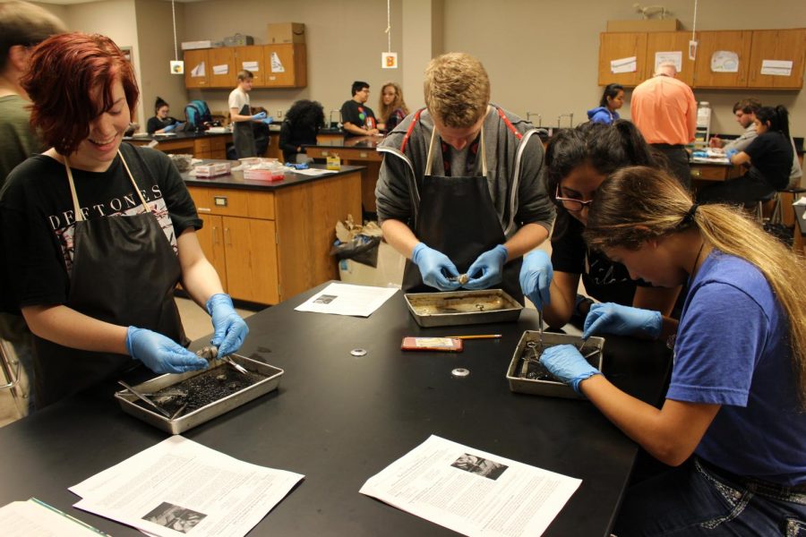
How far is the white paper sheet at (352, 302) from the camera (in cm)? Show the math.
Opposite edges: (294, 309), (397, 290)
True size ~ 32.5 cm
Size in pixels = sqrt((397 - 294)**2 + (309 - 290)**2) = 105 px
Focal length ~ 610 px
Depth = focal length * true size / size in pixels = 610 * 32.5 / 105 = 188.8 cm
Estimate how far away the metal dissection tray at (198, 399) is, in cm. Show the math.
Opposite edges: (134, 417), (278, 367)
True size ~ 31.4 cm
Size in pixels = sqrt((278 - 134)**2 + (417 - 367)**2) = 152 px
Depth = focal length * true size / size in pixels = 610 * 31.4 / 152 = 126.0 cm
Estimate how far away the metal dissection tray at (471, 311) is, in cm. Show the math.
Opposite edges: (408, 311), (522, 305)
True size ~ 33.0 cm
Size in pixels = sqrt((522 - 408)**2 + (311 - 305)**2) = 114 px
Depth = focal length * true size / size in pixels = 610 * 33.0 / 114 = 176.6 cm
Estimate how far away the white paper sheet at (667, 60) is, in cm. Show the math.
Opposite edges: (654, 61), (682, 61)
True size ~ 30.1 cm
Size in pixels = 682 - 654 = 28 px
Depth = focal length * true size / size in pixels = 610 * 30.1 / 28 = 655.8 cm
